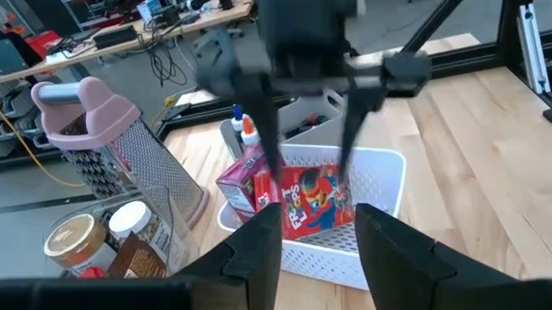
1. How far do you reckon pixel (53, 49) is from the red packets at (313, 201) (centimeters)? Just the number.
259.2
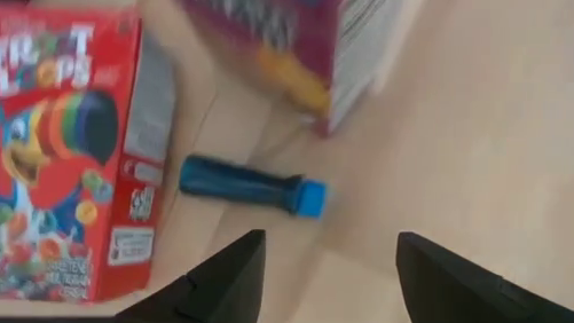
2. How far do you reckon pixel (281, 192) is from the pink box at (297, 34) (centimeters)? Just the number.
8.4
